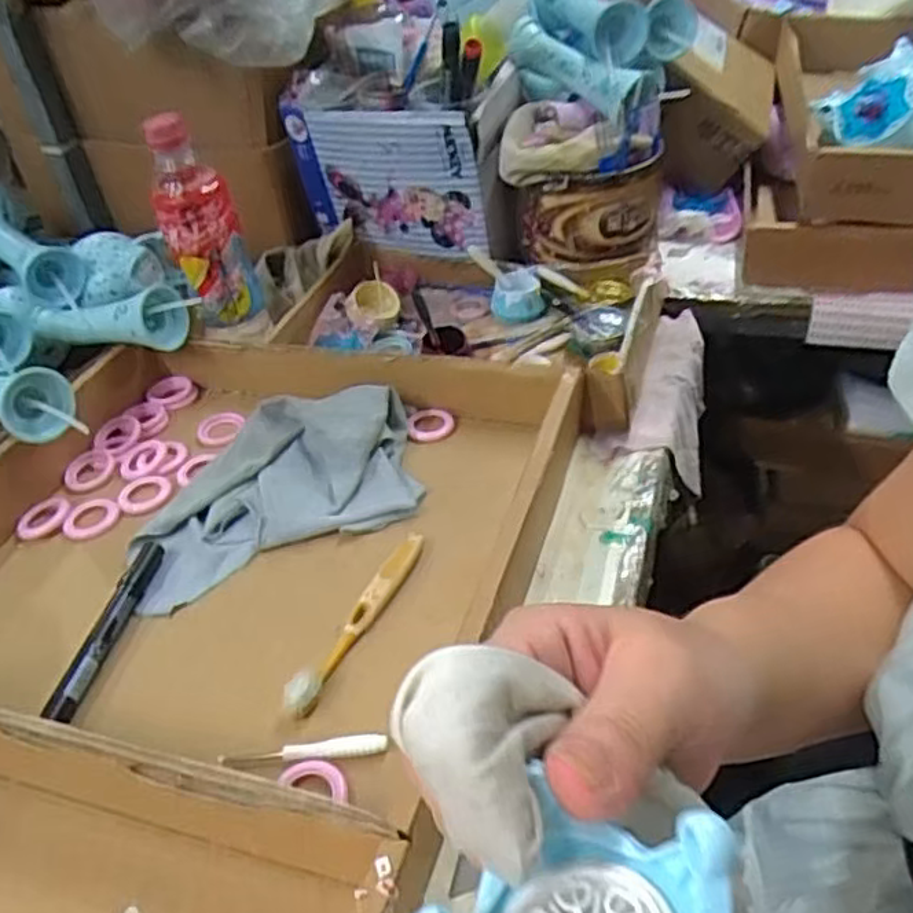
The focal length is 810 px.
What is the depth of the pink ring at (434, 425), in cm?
61.0
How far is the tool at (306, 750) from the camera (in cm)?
40.3
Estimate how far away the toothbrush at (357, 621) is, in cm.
46.5
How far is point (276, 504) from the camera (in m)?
0.524
